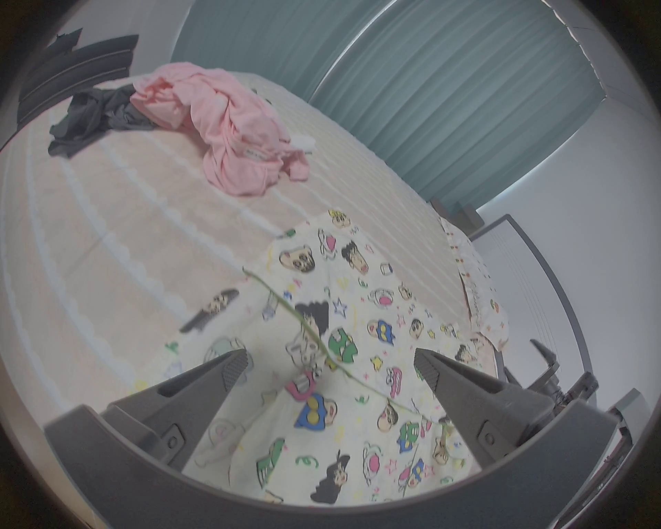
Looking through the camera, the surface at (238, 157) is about 221 millimeters away.
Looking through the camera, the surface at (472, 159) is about 1038 millimeters away.
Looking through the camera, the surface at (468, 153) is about 1015 millimeters away.
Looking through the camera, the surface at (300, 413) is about 145 millimeters away.
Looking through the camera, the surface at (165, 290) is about 133 millimeters away.
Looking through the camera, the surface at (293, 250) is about 237 millimeters away.
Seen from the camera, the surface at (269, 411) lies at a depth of 132 millimeters.
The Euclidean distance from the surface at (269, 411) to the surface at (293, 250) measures 188 millimeters.
